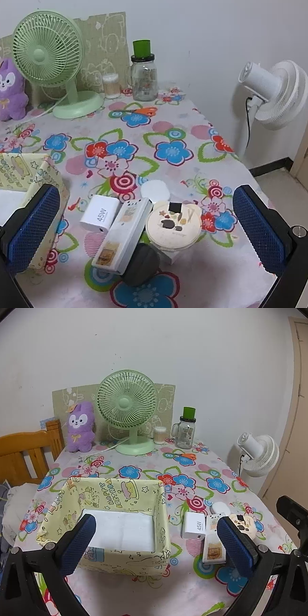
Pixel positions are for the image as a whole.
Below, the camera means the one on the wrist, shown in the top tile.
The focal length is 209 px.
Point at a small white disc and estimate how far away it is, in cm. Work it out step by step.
Location: (155, 190)
Endpoints: (140, 194), (168, 189)
Size in pixels = sqrt((168 - 140)^2 + (194 - 189)^2) = 28 px
Actual size ≈ 4.6 cm
Distance = focal length * actual size / size in pixels = 209 * 4.6 / 28 = 34.3 cm
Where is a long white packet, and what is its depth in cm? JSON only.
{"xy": [122, 233], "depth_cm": 24.6}
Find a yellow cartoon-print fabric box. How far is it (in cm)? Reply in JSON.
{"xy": [12, 166], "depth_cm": 30.2}
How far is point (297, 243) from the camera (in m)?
0.06
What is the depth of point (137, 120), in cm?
55.6
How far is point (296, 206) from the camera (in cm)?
97.8
